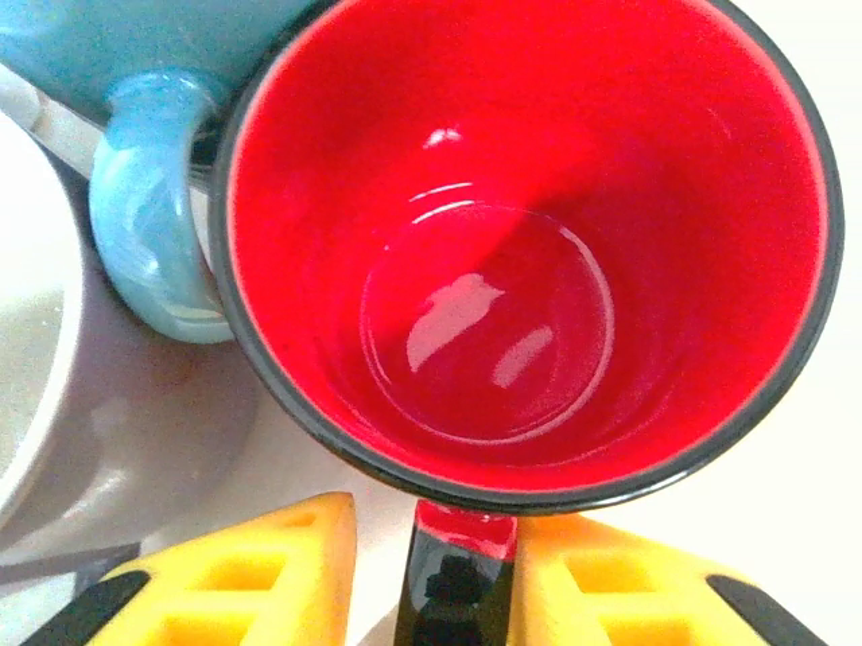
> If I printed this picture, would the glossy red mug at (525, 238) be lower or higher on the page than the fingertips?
higher
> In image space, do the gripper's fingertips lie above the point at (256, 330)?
no
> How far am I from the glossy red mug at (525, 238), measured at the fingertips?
approx. 3.2in
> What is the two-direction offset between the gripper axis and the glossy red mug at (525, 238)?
right: 1.0in and up: 1.2in
